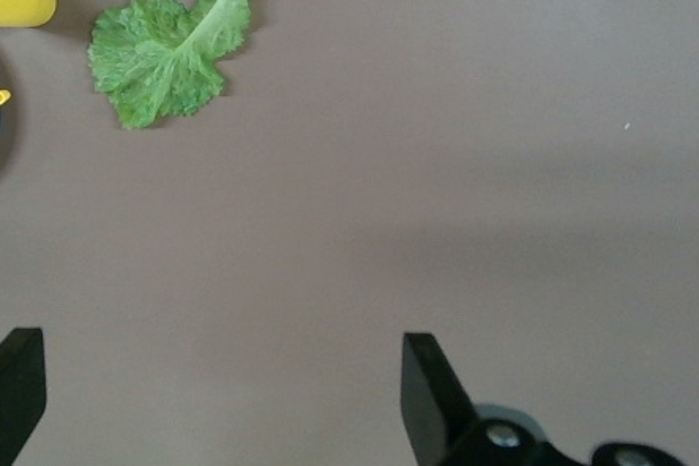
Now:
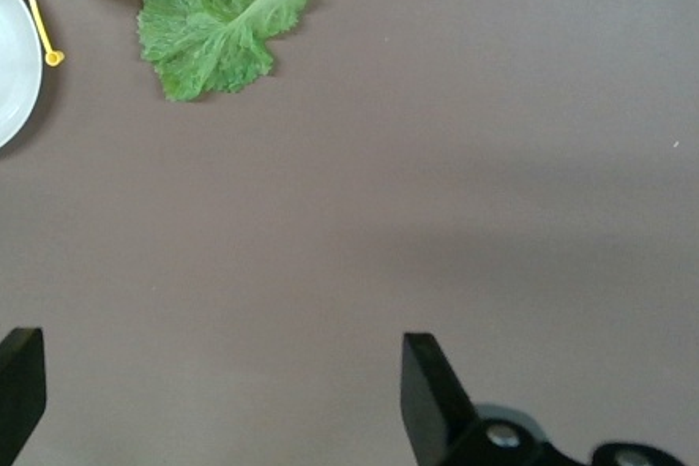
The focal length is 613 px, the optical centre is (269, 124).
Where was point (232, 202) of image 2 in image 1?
[199, 224]
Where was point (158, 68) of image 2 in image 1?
[113, 99]
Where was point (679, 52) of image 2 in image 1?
[618, 36]
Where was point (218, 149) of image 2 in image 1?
[180, 172]
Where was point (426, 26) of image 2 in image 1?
[370, 33]
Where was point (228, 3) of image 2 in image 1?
[174, 29]
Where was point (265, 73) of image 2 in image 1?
[218, 93]
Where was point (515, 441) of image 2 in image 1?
on the gripper
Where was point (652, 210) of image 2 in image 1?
[611, 193]
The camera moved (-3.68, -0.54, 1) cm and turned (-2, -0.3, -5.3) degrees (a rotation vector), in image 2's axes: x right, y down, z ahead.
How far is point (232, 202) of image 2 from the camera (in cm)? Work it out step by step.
Same point in image 1: (199, 224)
Lens distortion: small
Without the rotation = (199, 224) rotated by (2, 0.3, 5.3) degrees = (195, 195)
Disparity in x = 195 - 232 = -37 px
Pixels from centre = 195 - 269 = -74 px
Depth = (focal length * move right - pixels from centre * move ahead) / disparity = (613 * (-3.68) - (-74) * 1) / (-37) = (-2255.84 - (-74)) / (-37) = -2181.84 / (-37) = 59.0 cm
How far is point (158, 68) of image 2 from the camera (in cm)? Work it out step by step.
Same point in image 1: (113, 99)
Lens distortion: small
Without the rotation = (113, 99) rotated by (2, 0.3, 5.3) degrees = (120, 63)
Disparity in x = 120 - 158 = -38 px
Pixels from centre = 120 - 269 = -149 px
Depth = (focal length * move right - pixels from centre * move ahead) / disparity = (613 * (-3.68) - (-149) * 1) / (-38) = (-2255.84 - (-149)) / (-38) = -2106.84 / (-38) = 55.4 cm
